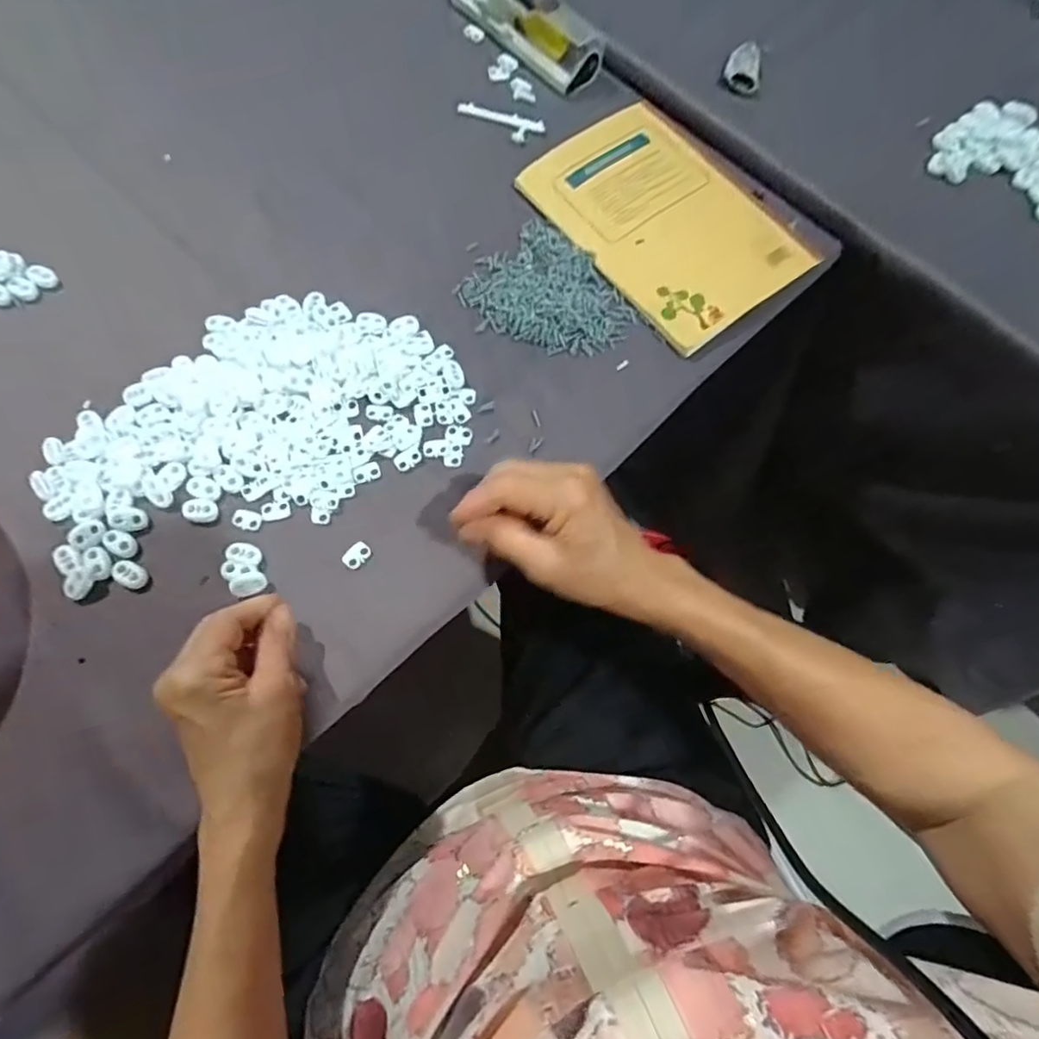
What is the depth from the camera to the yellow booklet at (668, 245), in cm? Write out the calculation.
Edges: (579, 131), (755, 309)
Actual size parallel to the image plane ≈ 19.5 cm
Apparent size = √((755 - 579)² + (309 - 131)²) = 250 px
Focal length ≈ 600 px
Depth = focal length · actual size / apparent size = 600 · 19.5 / 250 = 46.8 cm
